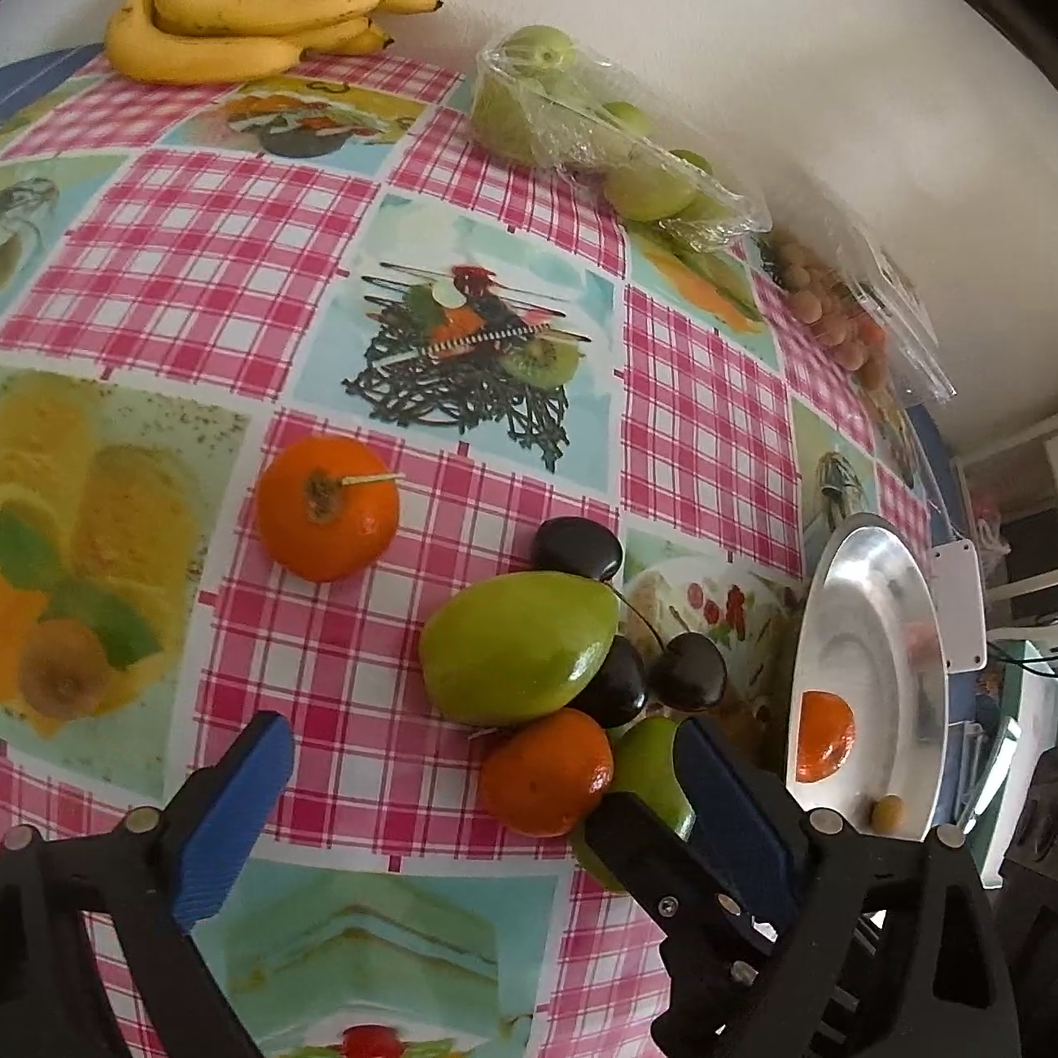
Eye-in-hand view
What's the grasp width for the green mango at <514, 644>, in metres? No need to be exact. 0.05
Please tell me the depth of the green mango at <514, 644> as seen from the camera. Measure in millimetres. 115
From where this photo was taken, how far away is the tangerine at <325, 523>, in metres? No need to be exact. 0.11
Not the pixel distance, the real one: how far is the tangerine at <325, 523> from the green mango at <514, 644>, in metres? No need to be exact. 0.05
